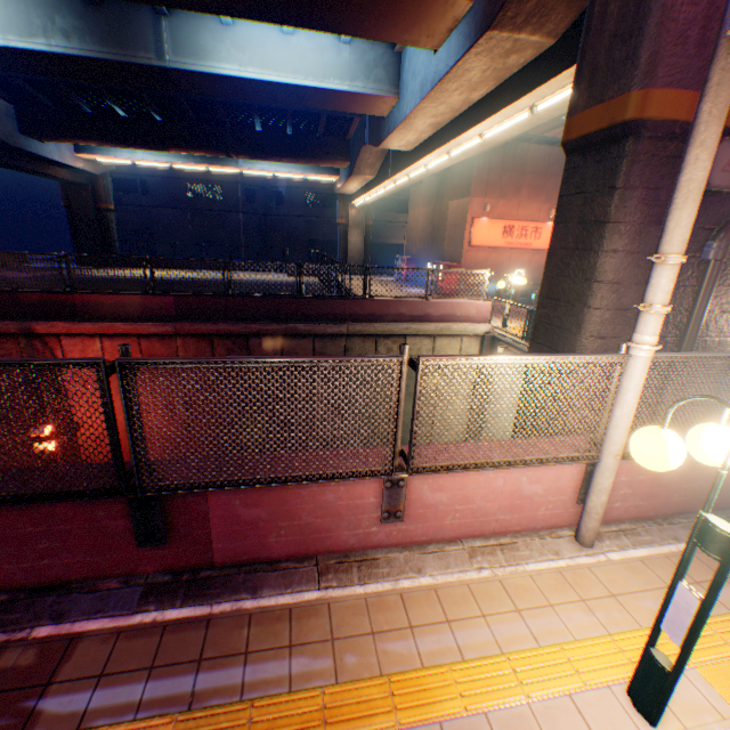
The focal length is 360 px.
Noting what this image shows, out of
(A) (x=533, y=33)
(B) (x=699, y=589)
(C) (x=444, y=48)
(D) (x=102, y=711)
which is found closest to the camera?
(D) (x=102, y=711)

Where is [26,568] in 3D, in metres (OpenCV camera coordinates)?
(-3.02, 1.82, 3.26)

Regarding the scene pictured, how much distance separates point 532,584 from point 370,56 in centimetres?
1468

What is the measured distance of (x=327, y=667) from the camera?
285 cm

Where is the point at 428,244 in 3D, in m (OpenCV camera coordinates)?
(4.81, -9.14, 27.72)

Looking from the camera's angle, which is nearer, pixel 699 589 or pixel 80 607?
pixel 80 607

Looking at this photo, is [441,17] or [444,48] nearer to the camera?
[441,17]

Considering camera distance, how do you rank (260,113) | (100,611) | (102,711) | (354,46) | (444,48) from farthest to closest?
(260,113)
(354,46)
(444,48)
(100,611)
(102,711)

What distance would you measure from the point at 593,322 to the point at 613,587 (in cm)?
347

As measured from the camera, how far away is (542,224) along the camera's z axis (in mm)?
22375

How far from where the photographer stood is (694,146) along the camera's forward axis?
2.91 m

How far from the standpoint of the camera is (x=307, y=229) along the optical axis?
43.3 m

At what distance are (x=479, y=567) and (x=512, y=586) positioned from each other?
0.34 meters

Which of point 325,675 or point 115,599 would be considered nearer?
point 325,675

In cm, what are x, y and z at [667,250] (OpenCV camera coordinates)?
(261, -99, 314)

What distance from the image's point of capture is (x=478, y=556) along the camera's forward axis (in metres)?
3.93

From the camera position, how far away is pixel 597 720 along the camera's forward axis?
262 cm

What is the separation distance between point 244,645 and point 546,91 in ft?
34.4

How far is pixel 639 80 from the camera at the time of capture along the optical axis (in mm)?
4453

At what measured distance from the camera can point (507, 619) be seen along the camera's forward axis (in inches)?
130

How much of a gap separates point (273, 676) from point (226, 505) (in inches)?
54.2

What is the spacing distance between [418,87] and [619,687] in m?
12.9

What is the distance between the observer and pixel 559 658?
2.99m
